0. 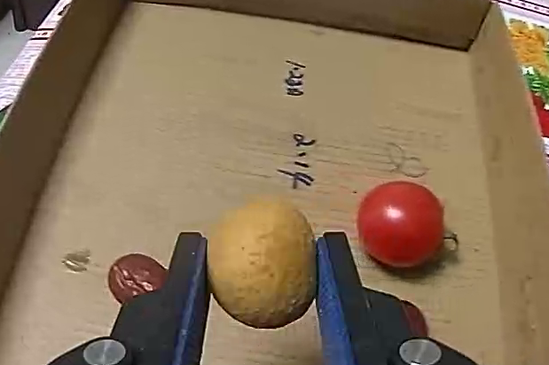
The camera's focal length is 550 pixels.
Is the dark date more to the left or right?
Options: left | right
left

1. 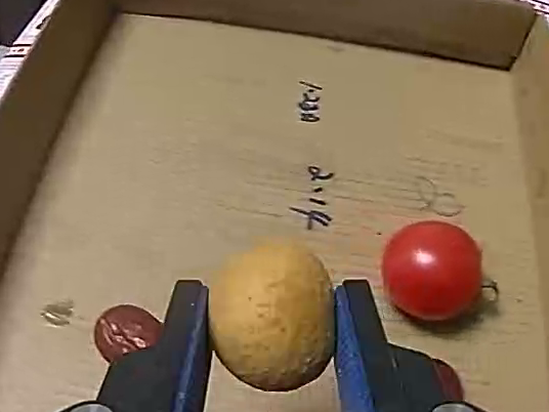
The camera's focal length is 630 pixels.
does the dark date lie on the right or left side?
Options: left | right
left

